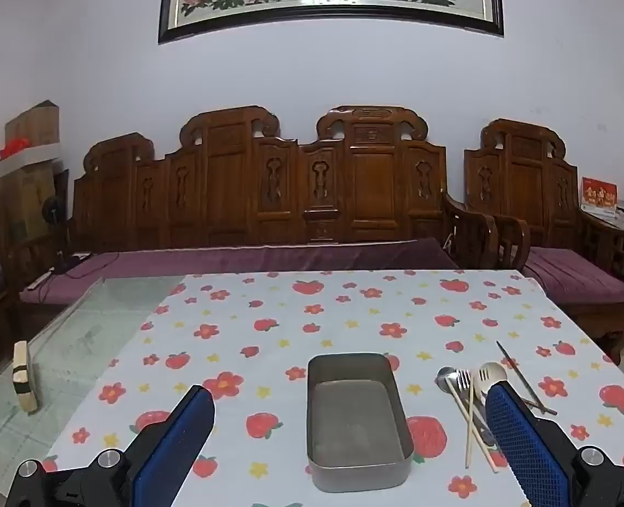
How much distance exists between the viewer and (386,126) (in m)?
1.503

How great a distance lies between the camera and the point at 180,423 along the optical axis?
0.284ft

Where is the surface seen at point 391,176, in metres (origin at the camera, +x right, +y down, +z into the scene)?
(0.369, -0.372, 1.528)

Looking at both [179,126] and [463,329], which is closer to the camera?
[463,329]

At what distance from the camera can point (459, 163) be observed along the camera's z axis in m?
1.532

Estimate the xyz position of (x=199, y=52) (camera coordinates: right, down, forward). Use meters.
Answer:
(-0.618, -1.075, 1.481)

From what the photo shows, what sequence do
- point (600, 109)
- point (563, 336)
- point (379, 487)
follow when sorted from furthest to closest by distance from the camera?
point (600, 109) → point (563, 336) → point (379, 487)

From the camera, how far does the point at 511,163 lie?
4.755ft

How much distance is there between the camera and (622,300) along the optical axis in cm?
90.7

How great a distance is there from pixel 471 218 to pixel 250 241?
39.38 inches

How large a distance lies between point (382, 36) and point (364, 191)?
2.676ft

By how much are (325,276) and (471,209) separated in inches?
27.08

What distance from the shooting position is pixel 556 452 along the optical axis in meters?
0.057

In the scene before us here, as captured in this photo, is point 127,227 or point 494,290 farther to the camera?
point 127,227

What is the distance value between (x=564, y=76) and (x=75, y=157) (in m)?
2.937

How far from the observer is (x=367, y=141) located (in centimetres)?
152.4

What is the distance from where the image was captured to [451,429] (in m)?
0.391

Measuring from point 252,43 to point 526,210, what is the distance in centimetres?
163.4

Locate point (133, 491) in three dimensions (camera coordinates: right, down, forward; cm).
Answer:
(-4.5, 5.4, 5.7)

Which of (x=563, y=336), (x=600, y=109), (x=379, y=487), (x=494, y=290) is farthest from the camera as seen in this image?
(x=600, y=109)

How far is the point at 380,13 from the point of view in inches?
52.89

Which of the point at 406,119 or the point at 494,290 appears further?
the point at 406,119

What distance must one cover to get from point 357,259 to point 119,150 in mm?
1466
